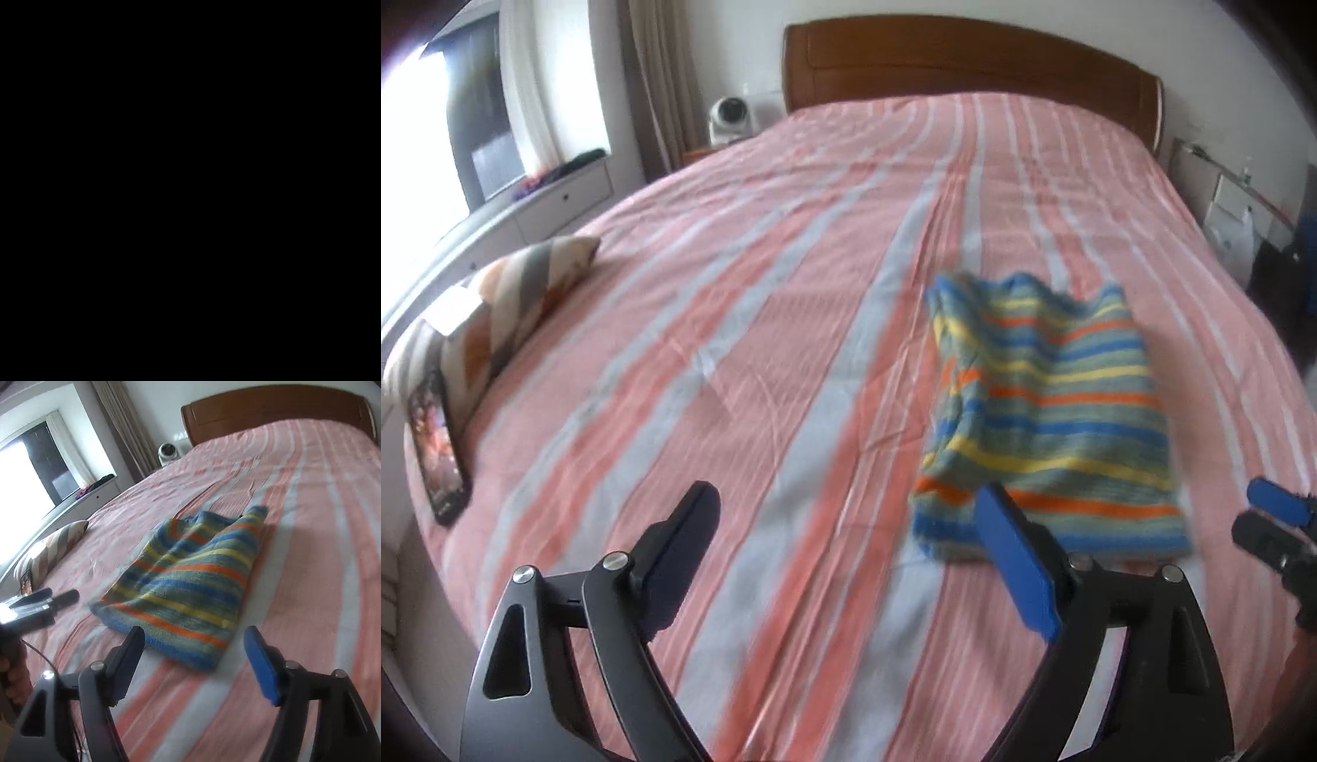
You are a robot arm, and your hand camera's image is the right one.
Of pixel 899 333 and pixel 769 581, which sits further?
pixel 899 333

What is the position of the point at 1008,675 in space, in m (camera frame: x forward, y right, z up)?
(0.124, 0.081, -0.143)

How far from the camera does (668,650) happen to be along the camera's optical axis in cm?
13.8

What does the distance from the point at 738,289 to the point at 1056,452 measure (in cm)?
31.8

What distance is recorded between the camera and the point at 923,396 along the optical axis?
0.247m

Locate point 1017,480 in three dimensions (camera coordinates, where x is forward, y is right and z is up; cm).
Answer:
(18.8, 9.9, -5.3)

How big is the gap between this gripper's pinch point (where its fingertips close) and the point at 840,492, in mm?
76

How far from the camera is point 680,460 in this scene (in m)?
0.219

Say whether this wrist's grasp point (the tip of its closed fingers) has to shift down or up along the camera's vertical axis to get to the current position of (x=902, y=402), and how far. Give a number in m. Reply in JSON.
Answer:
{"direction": "up", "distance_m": 0.025}

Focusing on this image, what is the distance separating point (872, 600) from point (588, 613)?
0.147 meters

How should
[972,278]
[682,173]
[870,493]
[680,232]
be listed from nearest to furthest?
1. [870,493]
2. [972,278]
3. [680,232]
4. [682,173]

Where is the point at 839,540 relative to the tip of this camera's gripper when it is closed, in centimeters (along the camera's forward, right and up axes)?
(5.2, -0.3, -4.7)

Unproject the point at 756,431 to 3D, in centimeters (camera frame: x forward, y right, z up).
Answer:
(23.2, -5.9, -2.9)

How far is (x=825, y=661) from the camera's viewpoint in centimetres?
13.9

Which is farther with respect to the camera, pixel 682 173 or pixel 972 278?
pixel 682 173

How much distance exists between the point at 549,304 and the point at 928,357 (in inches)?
18.27

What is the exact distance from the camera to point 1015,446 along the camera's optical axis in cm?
20.6

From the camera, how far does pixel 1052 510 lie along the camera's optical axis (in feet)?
0.559

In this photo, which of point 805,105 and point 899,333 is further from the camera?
point 805,105

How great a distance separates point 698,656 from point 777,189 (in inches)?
26.00

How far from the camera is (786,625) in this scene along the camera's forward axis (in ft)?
0.499

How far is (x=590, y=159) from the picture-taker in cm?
130.9

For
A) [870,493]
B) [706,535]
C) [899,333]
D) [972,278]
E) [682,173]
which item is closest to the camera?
[706,535]

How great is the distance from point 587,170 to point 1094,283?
2.157 m

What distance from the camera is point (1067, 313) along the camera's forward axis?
1.014 feet

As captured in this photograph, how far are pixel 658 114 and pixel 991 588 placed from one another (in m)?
2.354

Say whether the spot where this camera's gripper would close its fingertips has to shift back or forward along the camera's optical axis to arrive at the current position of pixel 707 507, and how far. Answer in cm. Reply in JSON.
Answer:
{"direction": "back", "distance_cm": 4.3}
